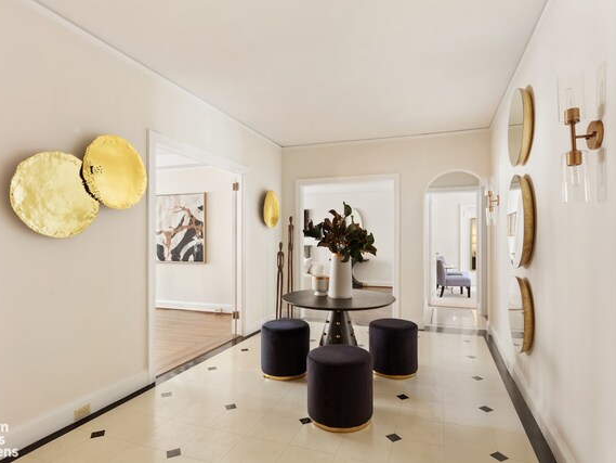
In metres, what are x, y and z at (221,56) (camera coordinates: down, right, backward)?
(-1.49, -0.74, -3.20)

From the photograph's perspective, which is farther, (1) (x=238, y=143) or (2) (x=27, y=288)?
(1) (x=238, y=143)

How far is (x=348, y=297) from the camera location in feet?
11.9

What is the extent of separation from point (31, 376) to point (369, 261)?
887 centimetres

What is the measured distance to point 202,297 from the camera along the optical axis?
22.5ft

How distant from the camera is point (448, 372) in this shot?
145 inches

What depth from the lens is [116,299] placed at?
3.09 meters

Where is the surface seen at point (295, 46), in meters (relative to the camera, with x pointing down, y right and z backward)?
(-1.50, -0.10, -3.01)

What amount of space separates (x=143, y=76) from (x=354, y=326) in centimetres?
419

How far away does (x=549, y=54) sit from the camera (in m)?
2.43

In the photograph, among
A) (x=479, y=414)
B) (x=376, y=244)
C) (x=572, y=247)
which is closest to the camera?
(x=572, y=247)

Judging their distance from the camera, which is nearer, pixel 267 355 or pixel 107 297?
pixel 107 297

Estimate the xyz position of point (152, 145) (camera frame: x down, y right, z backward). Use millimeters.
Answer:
(-780, -1419, -3427)

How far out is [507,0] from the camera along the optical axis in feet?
7.92

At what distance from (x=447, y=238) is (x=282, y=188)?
6.22 m

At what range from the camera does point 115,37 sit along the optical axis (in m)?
2.89

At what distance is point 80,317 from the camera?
277 cm

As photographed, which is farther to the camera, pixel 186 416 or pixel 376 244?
pixel 376 244

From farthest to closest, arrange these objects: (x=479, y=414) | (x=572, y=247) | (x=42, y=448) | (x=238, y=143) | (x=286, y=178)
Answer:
(x=286, y=178)
(x=238, y=143)
(x=479, y=414)
(x=42, y=448)
(x=572, y=247)

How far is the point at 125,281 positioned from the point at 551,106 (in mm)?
3453

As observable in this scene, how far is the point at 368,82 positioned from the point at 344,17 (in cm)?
112

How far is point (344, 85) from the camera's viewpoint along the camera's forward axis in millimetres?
3745

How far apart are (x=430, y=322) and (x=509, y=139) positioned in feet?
10.7
